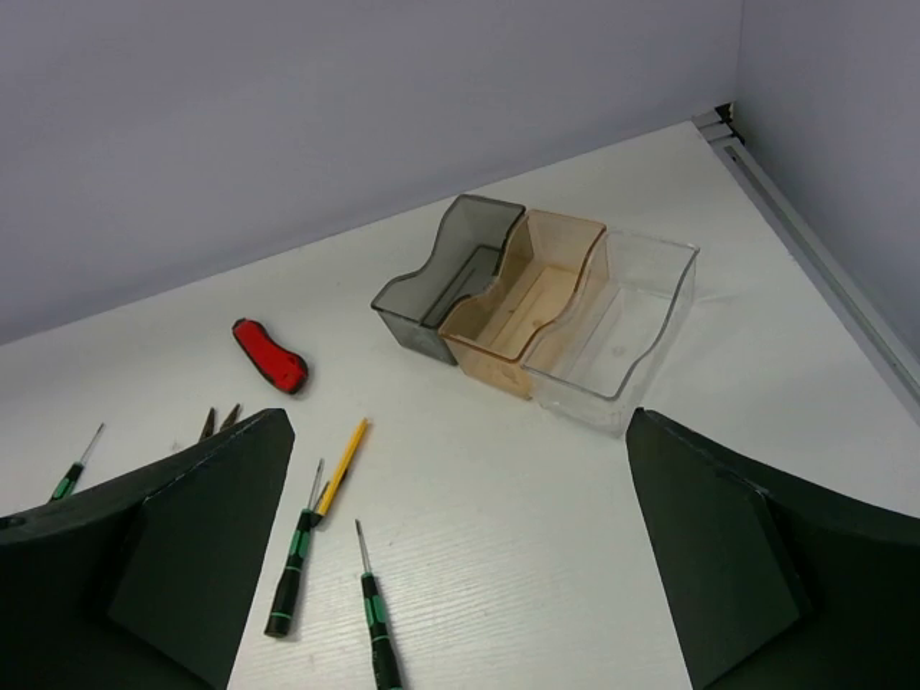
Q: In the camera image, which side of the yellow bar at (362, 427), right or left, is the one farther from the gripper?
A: left
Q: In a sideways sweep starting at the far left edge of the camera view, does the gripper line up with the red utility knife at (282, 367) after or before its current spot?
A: before
